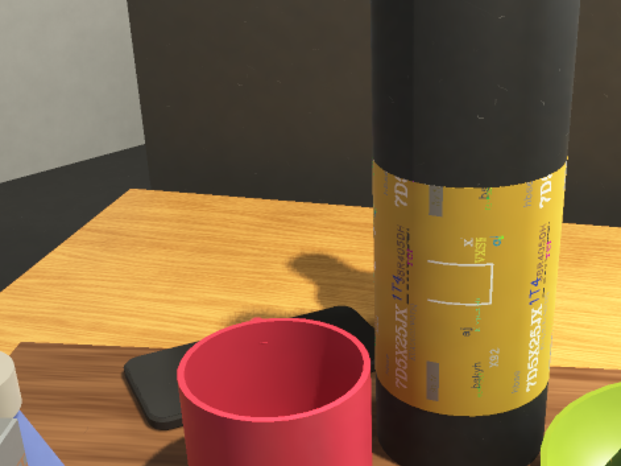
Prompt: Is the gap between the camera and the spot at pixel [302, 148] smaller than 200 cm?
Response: Yes.

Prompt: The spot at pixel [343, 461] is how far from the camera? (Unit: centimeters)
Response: 40.5 cm.

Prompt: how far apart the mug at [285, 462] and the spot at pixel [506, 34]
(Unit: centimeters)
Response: 19.3 cm.

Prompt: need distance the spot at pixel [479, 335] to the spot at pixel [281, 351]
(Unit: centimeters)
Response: 9.9 cm.

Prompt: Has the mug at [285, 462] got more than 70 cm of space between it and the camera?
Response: No.

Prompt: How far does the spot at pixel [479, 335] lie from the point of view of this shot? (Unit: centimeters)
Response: 42.8 cm.

